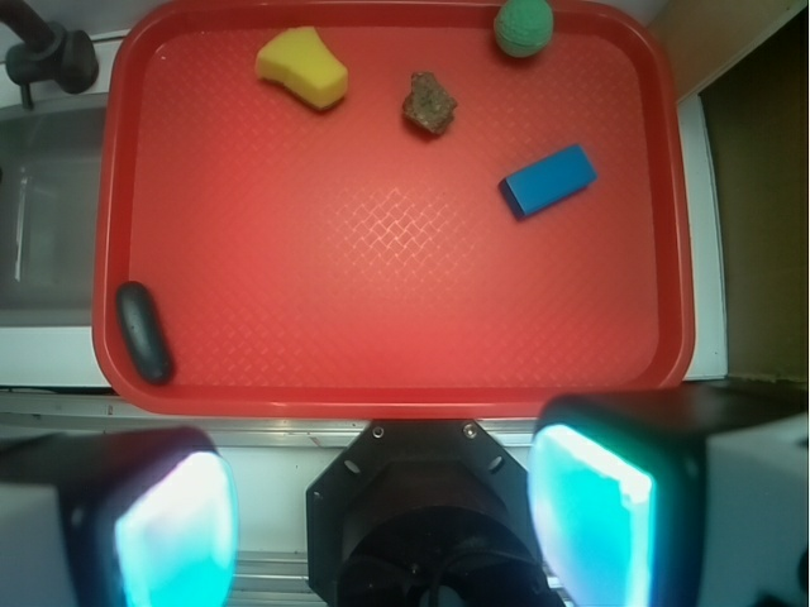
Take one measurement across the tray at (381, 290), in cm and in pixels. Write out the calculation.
Physical size ≈ 40.8 cm
Edges: (99, 209), (686, 209)
Apparent size = 686 - 99 = 587 px
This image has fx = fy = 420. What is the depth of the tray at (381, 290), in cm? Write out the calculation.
Distance = focal length × physical size / apparent size = 420 × 40.8 / 587 = 29.2 cm
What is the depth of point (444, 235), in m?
0.292
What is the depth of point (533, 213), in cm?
28.8
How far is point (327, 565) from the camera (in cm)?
25.0
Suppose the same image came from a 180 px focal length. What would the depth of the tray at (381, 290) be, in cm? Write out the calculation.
Distance = focal length × physical size / apparent size = 180 × 40.8 / 587 = 12.5 cm
